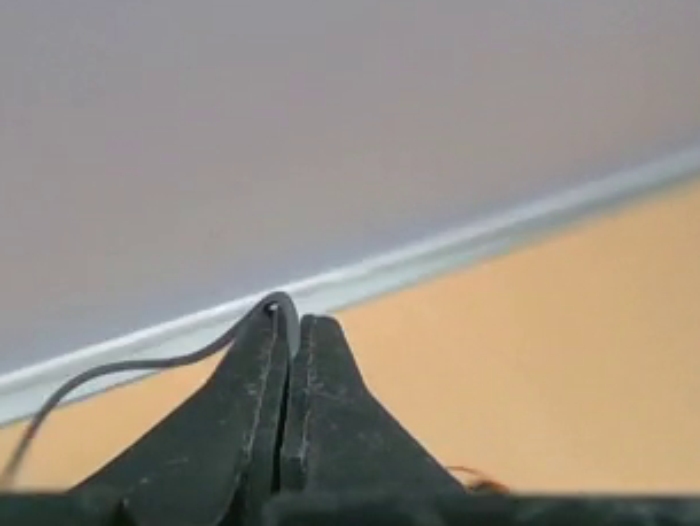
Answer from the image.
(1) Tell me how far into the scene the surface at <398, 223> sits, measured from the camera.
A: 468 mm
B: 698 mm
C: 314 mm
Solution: B
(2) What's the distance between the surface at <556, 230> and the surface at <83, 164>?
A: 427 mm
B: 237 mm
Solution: A
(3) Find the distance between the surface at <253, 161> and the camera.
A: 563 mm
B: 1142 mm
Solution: A
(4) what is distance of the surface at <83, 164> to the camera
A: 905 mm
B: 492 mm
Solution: B
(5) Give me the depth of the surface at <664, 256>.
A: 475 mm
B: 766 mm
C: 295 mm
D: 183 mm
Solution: B
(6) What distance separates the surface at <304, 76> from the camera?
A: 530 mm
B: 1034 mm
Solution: A
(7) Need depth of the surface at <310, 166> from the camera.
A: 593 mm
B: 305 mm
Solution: A
